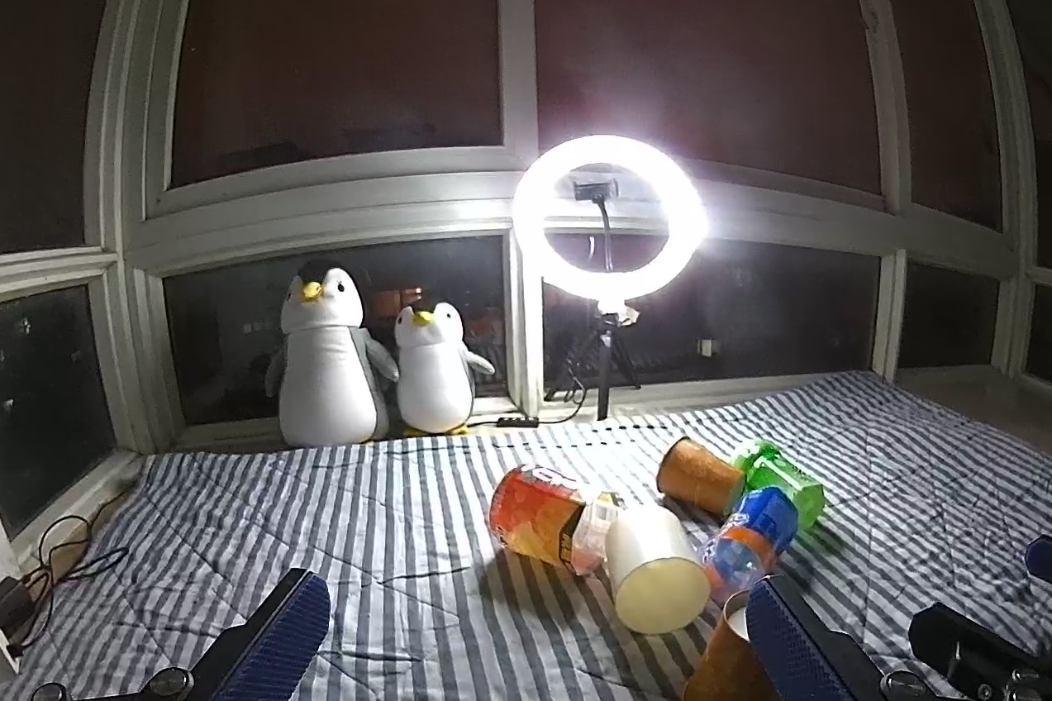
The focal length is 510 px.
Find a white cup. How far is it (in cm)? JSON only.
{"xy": [658, 581], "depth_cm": 35.8}
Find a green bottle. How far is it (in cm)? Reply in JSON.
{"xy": [764, 465], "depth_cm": 52.7}
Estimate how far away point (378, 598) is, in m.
0.42
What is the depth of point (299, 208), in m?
0.70
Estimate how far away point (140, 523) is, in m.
0.50
